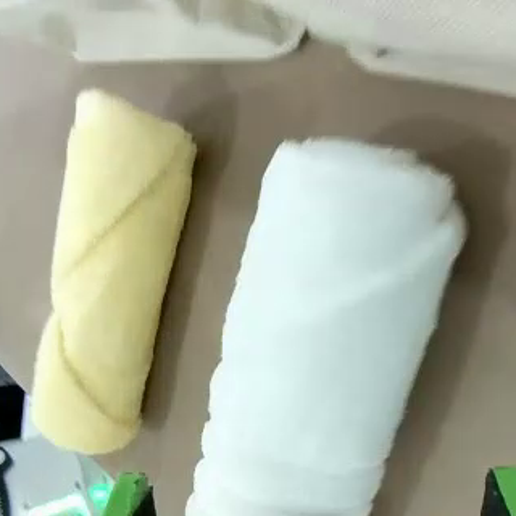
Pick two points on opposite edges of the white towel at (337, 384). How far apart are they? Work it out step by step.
Actual size ≈ 8.0 cm
Edges: (221, 353), (407, 403)
Size in the image = √((407 − 221)² + (403 − 353)²) = 193 px
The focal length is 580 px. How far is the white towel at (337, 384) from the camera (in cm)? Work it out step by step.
Depth = focal length × actual size / size in the image = 580 × 8.0 / 193 = 24.0 cm
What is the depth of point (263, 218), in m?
0.228
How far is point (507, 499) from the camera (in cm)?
12.0
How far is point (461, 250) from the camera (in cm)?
25.2
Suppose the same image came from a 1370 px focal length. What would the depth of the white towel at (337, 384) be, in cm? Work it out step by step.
Depth = focal length × actual size / size in the image = 1370 × 8.0 / 193 = 56.8 cm
